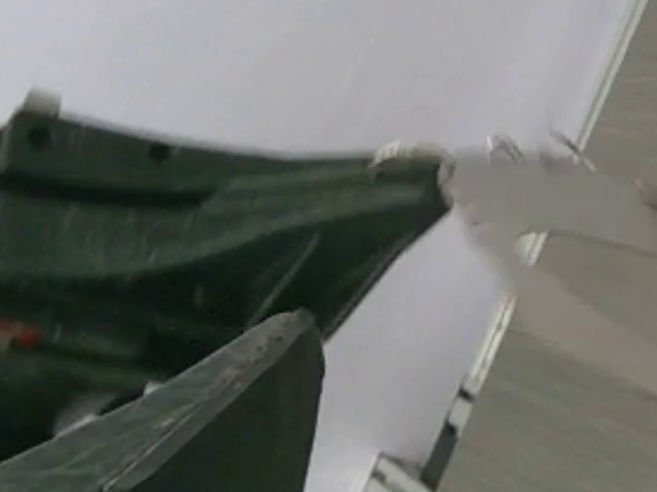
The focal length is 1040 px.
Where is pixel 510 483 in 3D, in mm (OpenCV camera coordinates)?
(132, 172, 739)

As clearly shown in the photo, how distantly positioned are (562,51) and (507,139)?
0.095 m

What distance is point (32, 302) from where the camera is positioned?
0.301 metres

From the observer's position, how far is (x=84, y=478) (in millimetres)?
96

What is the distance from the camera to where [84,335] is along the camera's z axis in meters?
0.313

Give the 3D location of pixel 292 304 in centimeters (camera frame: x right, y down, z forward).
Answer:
(-0.9, 1.7, 31.7)

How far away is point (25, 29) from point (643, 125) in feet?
1.431

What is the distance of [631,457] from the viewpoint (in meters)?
0.643

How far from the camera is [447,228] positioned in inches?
34.76

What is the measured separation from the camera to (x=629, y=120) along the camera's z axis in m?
0.778

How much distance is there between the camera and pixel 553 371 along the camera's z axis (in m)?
0.745

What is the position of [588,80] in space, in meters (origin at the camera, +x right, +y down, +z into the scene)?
(0.235, -0.150, 0.908)

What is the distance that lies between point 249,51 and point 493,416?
0.330 m

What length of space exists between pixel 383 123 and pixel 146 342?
0.549 m

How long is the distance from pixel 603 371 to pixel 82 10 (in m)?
0.432

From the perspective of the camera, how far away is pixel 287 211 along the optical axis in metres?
0.296

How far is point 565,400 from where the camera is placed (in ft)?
2.369
